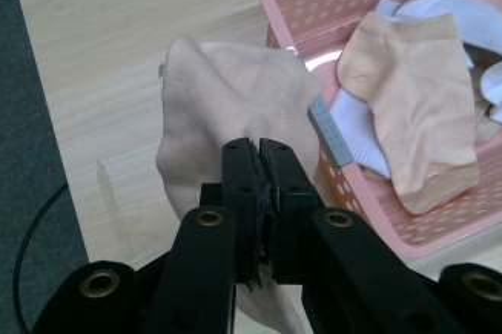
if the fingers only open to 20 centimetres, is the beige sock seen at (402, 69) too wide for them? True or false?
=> False.
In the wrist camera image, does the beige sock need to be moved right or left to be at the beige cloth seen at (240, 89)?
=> left
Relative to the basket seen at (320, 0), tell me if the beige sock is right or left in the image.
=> right
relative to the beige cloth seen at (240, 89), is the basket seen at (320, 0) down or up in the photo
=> up
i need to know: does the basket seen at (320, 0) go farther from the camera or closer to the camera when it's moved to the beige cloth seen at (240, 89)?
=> closer
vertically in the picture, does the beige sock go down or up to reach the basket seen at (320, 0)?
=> up
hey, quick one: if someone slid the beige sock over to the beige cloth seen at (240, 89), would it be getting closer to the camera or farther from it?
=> closer
